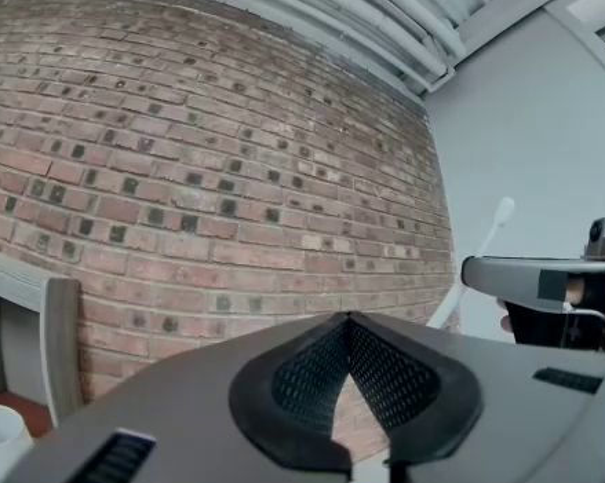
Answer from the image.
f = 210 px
Say which is more distant from the camera: point (234, 136) or point (470, 117).
Answer:
point (470, 117)
Tell me the distance from the viewpoint to point (513, 191).
Answer:
63.0 cm
how far away is point (443, 152) from the camera in this shot
Answer:
97.7 cm
I want to know how far point (375, 160) is from the camera.
Answer:
76.2 cm
How far back from the lens is point (234, 106)?
Answer:
56.1 cm
